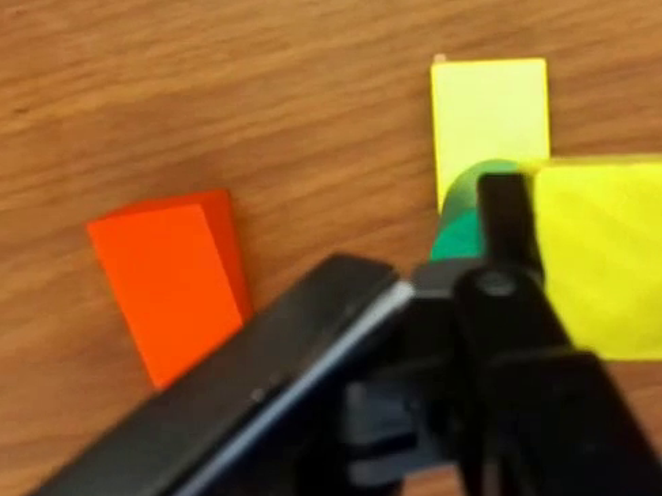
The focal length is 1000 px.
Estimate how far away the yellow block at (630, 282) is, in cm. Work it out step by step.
Real span ~ 3.2 cm
Opposite edges: (630, 158), (630, 359)
Apparent span = 359 - 158 = 201 px
Distance from the camera = focal length * real span / apparent span = 1000 * 3.2 / 201 = 15.9 cm
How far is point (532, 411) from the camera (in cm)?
9.4
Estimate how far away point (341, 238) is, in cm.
27.7
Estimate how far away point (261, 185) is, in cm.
27.7
